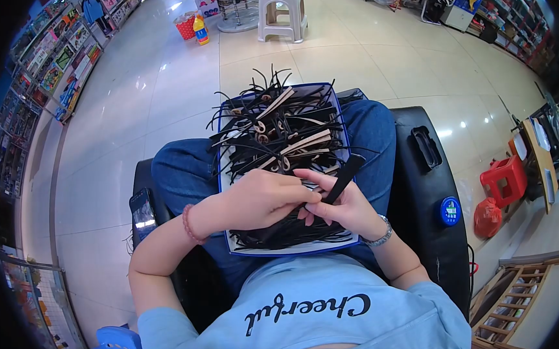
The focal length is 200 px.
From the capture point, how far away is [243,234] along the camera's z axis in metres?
0.402

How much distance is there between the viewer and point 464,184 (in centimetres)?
76.7

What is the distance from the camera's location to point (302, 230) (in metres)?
0.404

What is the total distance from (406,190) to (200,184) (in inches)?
18.51

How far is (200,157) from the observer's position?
1.345 feet

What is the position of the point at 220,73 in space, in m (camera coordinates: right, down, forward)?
(-0.434, -0.725, 1.265)

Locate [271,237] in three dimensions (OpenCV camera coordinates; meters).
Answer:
(-0.019, 0.131, 0.404)

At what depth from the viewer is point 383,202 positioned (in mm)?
413

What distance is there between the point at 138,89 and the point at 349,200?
6.222 ft

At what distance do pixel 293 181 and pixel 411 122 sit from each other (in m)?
0.409

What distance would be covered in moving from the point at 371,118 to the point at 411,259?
312mm

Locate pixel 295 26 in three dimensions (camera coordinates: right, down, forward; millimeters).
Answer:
(105, -1106, 1182)

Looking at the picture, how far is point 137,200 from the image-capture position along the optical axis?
420 mm

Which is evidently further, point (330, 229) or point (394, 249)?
point (330, 229)

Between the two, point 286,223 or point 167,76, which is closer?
point 286,223

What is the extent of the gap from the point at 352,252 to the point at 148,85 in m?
1.839

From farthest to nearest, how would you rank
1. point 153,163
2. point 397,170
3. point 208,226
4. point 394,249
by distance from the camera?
point 397,170, point 153,163, point 394,249, point 208,226

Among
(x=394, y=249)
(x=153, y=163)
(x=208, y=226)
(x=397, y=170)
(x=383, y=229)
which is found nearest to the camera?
(x=208, y=226)

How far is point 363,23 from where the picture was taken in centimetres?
146.7

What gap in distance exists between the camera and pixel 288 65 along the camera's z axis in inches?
48.87

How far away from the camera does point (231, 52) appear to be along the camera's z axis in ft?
4.567

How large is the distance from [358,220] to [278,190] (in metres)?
0.118

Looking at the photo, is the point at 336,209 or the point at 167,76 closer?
the point at 336,209
